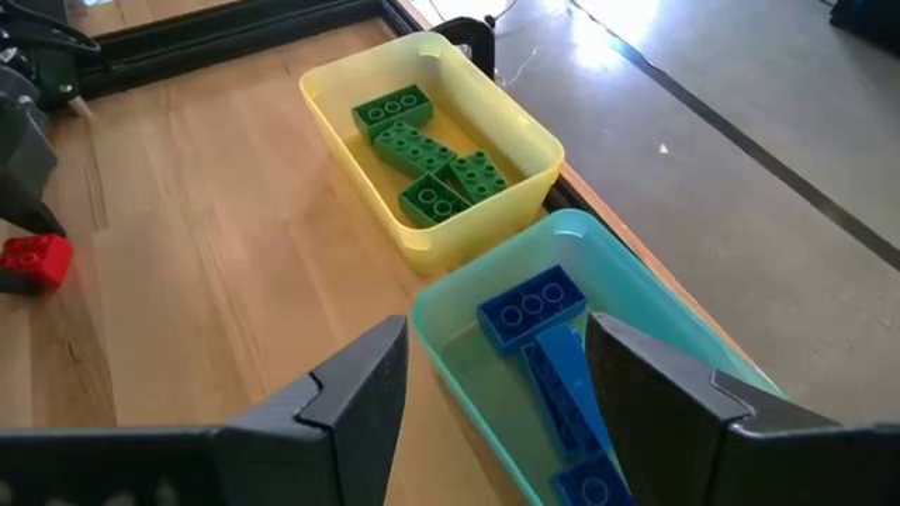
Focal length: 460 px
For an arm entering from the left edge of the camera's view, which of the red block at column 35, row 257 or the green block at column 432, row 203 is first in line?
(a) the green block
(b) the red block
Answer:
(b)
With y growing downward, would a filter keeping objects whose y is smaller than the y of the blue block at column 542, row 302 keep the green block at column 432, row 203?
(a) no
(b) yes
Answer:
(b)
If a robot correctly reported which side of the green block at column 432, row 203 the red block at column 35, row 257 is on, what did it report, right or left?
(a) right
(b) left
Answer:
(b)
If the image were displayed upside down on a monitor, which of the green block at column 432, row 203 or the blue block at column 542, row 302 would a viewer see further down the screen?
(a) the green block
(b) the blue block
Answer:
(a)
